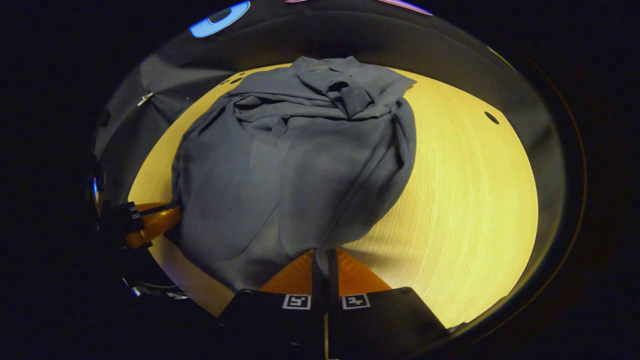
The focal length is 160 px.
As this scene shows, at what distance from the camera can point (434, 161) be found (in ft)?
0.587

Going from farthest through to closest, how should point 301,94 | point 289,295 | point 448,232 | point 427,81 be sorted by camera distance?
point 427,81 → point 301,94 → point 448,232 → point 289,295

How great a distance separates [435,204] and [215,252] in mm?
272

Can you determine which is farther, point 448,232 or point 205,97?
point 205,97

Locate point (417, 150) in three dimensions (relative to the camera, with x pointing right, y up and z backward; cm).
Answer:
(13.4, 5.2, -19.0)

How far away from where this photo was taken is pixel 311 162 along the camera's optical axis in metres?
0.183

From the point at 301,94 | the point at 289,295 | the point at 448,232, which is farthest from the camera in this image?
the point at 301,94

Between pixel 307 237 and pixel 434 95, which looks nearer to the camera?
pixel 307 237

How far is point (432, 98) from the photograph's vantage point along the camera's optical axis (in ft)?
0.826

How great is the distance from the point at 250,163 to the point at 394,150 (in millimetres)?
187

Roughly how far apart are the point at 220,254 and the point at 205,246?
0.090ft

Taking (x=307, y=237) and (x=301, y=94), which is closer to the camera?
(x=307, y=237)

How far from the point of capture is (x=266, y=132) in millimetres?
222

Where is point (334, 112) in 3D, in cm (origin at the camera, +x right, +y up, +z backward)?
(2.1, 12.2, -21.8)

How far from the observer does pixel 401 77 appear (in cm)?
27.3

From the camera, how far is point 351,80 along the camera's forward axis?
163mm

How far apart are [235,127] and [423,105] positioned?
14.27 inches

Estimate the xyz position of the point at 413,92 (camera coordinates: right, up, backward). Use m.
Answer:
(0.210, 0.236, -0.263)

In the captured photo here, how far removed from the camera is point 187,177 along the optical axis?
0.197 m

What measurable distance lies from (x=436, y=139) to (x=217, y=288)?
0.399 m

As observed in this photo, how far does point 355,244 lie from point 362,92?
21.7 centimetres

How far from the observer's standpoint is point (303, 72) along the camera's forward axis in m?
0.345

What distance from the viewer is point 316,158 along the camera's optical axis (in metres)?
0.184
